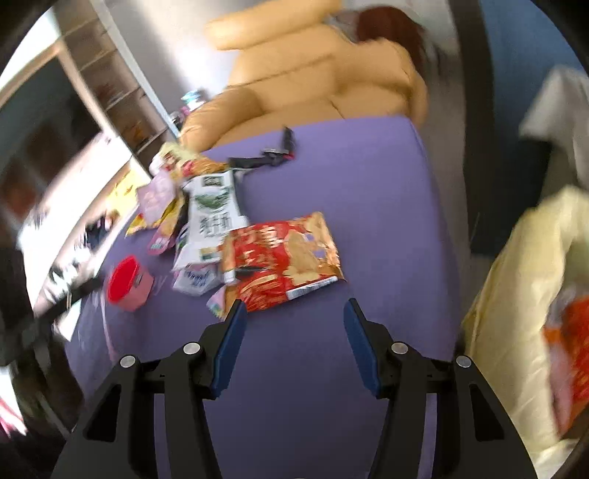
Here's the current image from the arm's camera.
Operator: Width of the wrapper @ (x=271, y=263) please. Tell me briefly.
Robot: About 8.4 cm across.
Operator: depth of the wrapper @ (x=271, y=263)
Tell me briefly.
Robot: Somewhere near 15.7 cm.
